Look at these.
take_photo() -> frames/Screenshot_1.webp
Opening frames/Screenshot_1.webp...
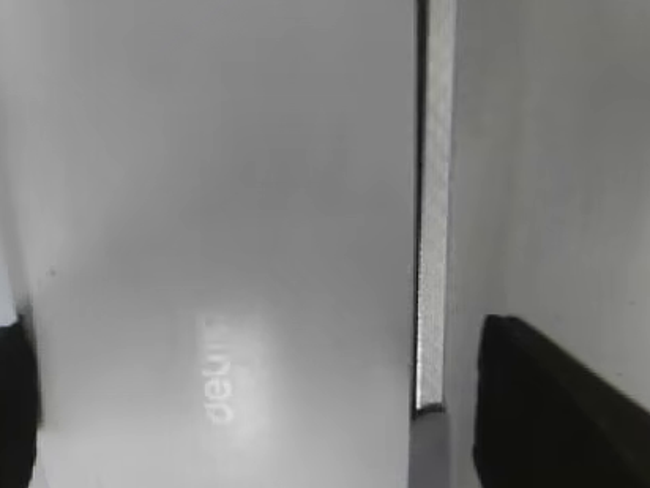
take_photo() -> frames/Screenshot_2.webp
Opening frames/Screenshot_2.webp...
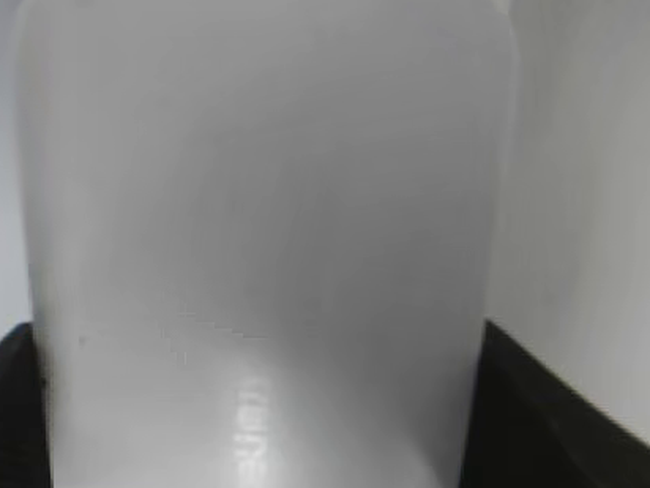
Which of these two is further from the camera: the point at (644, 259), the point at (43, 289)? the point at (644, 259)
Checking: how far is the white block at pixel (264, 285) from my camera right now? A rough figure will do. 10 cm
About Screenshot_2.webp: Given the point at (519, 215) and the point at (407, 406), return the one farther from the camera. the point at (519, 215)
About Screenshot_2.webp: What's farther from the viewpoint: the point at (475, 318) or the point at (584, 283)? the point at (584, 283)
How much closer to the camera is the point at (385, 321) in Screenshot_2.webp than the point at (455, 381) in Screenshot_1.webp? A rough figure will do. 7 cm
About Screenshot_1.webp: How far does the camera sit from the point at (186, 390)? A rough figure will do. 12 cm
